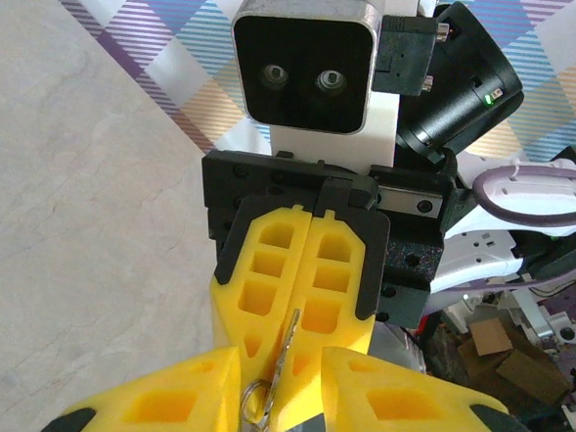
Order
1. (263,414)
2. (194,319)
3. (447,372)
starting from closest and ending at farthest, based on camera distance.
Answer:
1. (263,414)
2. (194,319)
3. (447,372)

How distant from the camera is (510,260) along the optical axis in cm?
41.8

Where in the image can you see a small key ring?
(253, 405)

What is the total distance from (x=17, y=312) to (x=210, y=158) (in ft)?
0.88

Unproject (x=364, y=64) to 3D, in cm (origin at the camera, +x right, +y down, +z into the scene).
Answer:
(2.3, -4.5, 11.6)

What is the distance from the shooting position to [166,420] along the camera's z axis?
2.81 inches

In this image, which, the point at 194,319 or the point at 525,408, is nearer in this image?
the point at 194,319

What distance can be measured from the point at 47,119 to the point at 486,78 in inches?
17.86

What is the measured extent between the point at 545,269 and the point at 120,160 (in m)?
0.52

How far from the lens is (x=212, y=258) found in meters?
0.55

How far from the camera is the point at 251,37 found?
0.383ft

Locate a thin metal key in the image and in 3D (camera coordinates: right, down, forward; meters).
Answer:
(283,357), at (-0.001, 0.038, 0.103)

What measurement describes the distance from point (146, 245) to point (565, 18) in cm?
68.3

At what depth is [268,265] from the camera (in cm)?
12.4

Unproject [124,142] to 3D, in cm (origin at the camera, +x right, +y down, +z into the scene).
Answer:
(-22.5, -10.1, 52.1)

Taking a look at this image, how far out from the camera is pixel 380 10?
0.11 meters

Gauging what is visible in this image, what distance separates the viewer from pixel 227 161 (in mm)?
152

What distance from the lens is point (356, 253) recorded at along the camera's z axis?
0.12 m

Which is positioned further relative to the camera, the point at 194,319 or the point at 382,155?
the point at 194,319
